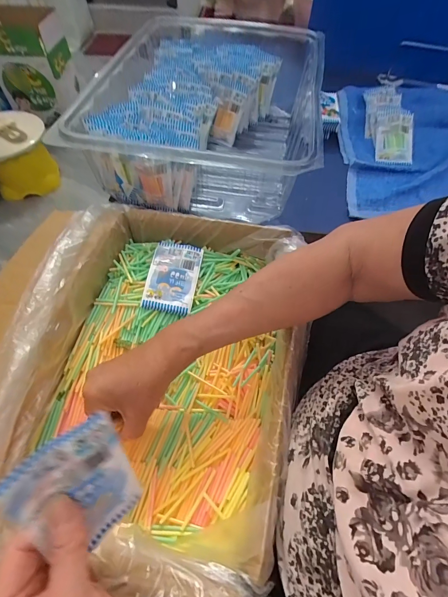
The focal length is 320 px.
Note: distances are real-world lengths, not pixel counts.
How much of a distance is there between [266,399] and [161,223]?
289mm

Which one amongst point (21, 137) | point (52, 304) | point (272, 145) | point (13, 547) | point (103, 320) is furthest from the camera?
point (21, 137)

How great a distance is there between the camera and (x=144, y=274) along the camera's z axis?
1.529 feet

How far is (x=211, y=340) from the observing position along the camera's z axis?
315 mm

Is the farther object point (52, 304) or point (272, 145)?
point (272, 145)

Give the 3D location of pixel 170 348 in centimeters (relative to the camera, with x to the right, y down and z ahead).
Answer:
(-5.3, 5.0, 31.2)

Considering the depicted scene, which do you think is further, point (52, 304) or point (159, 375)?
point (52, 304)

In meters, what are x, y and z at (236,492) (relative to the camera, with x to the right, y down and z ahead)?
(0.013, 0.201, 0.327)

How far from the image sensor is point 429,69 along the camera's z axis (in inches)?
29.36

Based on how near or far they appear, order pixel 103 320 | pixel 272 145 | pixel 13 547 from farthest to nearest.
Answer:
1. pixel 272 145
2. pixel 103 320
3. pixel 13 547

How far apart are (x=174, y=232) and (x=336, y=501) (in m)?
0.388

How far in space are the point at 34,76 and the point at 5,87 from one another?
6.70 inches

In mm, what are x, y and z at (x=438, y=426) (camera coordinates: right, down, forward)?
(135, 80, 199)

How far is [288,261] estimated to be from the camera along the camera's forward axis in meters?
0.313

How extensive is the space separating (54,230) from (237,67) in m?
0.468

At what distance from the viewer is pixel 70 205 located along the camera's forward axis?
1.594m

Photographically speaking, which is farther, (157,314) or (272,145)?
(272,145)

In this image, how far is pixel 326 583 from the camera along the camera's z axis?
0.800 feet

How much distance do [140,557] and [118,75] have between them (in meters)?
0.645

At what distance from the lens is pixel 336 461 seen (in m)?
0.258

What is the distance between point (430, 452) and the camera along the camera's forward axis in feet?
0.697

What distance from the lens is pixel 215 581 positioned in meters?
0.249

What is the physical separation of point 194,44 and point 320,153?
1.527 ft
